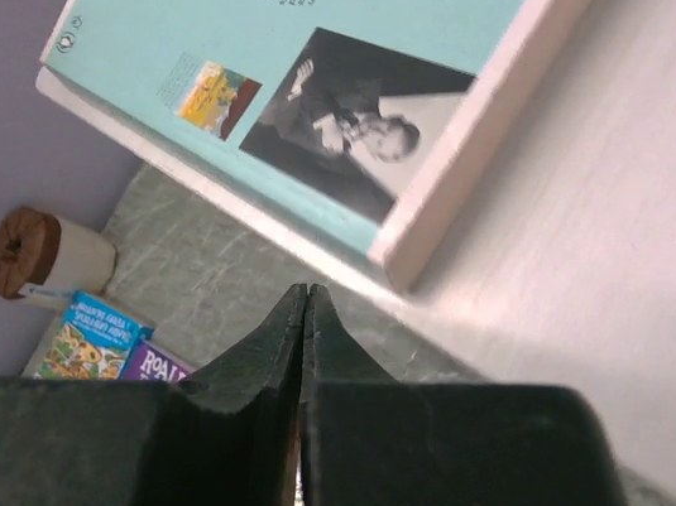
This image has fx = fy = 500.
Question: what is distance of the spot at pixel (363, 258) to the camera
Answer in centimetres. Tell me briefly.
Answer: Depth: 12.3cm.

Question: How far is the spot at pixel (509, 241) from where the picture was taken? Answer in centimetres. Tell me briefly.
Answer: Roughly 13.0cm from the viewpoint.

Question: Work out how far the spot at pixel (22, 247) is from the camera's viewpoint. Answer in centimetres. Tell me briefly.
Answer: The camera is 61.4cm from the spot at pixel (22, 247).

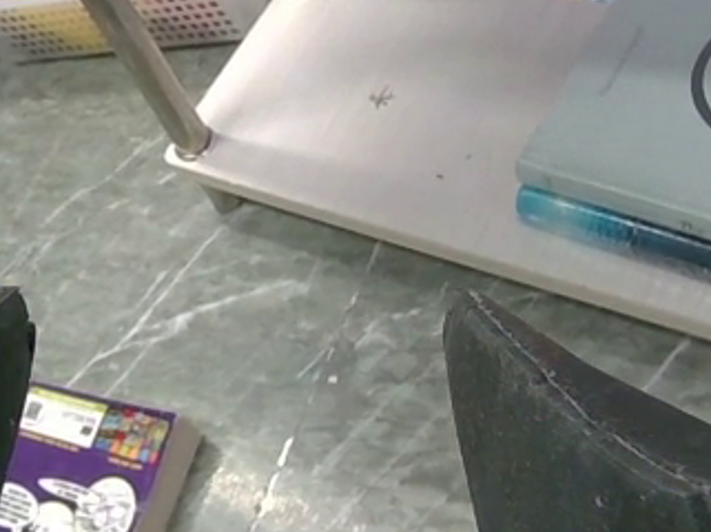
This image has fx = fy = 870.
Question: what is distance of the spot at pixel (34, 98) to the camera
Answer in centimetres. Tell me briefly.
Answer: Depth: 76.9cm.

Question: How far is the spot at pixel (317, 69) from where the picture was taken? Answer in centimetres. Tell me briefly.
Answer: Roughly 59.4cm from the viewpoint.

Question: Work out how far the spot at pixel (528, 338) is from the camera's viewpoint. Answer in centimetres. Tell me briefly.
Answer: The camera is 12.1cm from the spot at pixel (528, 338).

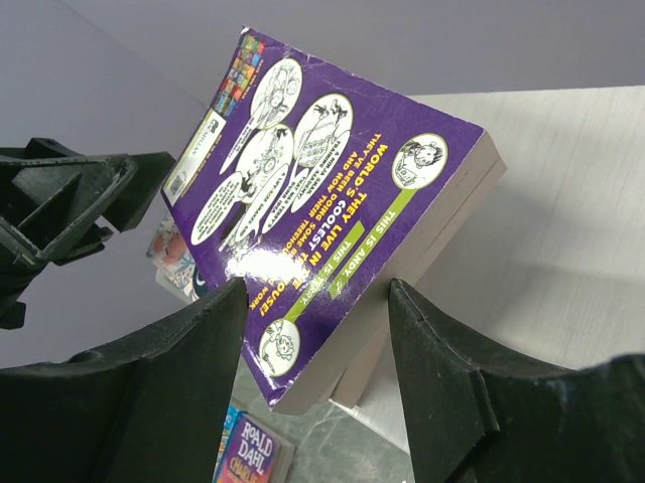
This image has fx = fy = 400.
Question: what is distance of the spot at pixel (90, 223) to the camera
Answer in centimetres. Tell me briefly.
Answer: Depth: 25.2cm.

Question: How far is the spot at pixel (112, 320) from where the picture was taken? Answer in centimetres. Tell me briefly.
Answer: Roughly 73.4cm from the viewpoint.

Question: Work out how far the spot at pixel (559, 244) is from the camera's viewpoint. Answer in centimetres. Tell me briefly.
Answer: The camera is 17.7cm from the spot at pixel (559, 244).

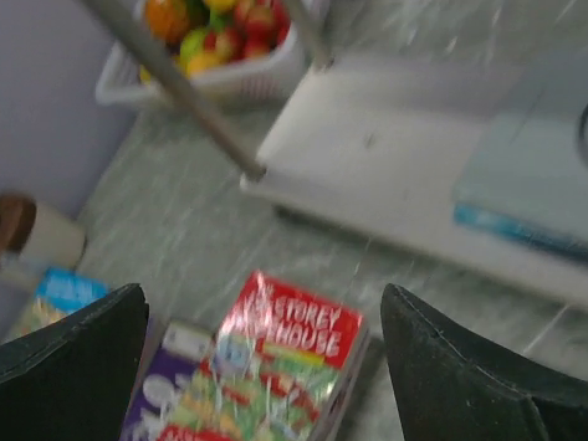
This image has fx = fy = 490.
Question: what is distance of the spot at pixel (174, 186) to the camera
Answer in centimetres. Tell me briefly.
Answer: Depth: 69.1cm.

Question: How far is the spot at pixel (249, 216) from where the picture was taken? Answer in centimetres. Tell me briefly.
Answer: Roughly 59.9cm from the viewpoint.

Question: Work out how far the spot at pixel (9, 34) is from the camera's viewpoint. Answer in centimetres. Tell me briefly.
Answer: The camera is 68.9cm from the spot at pixel (9, 34).

